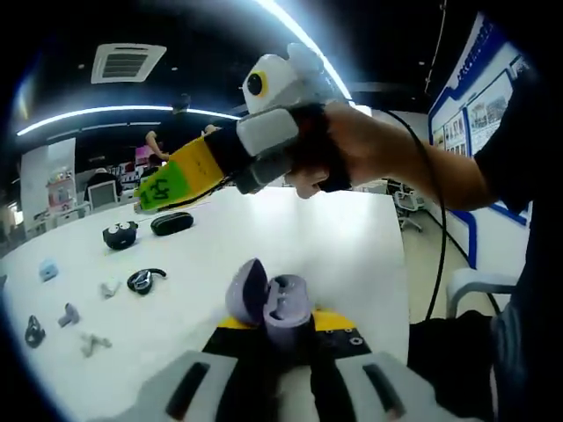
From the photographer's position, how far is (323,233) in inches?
11.26

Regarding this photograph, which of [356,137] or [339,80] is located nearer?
[356,137]

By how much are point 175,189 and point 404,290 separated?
189mm

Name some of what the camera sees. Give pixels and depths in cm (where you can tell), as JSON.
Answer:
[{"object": "cable", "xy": [443, 221]}, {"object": "purple earbud case", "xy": [286, 309], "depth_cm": 8.7}]

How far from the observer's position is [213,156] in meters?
0.087

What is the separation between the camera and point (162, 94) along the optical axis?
2.386 meters

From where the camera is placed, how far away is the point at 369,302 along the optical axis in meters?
0.128

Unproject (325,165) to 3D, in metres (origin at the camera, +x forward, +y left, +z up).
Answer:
(0.152, -0.035, 0.048)

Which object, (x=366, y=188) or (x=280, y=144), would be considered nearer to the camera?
(x=280, y=144)

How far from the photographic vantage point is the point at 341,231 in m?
0.291

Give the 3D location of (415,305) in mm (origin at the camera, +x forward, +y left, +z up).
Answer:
(938, -882, -569)

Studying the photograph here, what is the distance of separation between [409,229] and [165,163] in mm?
3064

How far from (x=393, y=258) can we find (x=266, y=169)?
182 millimetres

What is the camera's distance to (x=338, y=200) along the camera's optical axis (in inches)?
22.15

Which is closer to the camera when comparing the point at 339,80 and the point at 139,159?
the point at 139,159

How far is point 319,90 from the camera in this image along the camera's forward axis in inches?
4.76

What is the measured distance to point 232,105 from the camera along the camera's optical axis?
402.9 centimetres

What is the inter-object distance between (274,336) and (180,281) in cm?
12.8
